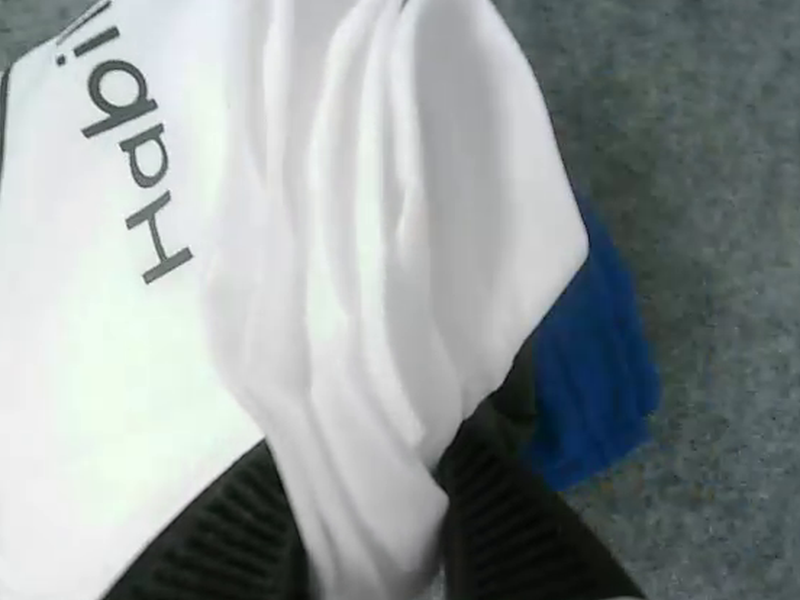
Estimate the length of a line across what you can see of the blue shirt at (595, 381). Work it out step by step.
True size ≈ 7.9 cm
Opposite edges: (592, 474), (602, 225)
Size in pixels = √((602 − 592)² + (474 − 225)²) = 249 px
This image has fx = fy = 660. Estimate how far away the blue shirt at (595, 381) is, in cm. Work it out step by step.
Depth = focal length × true size / size in pixels = 660 × 7.9 / 249 = 20.9 cm
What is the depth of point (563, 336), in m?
0.190
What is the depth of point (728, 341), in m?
0.228
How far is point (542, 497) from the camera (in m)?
0.102
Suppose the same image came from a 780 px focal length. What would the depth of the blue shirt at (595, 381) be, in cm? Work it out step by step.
Depth = focal length × true size / size in pixels = 780 × 7.9 / 249 = 24.7 cm
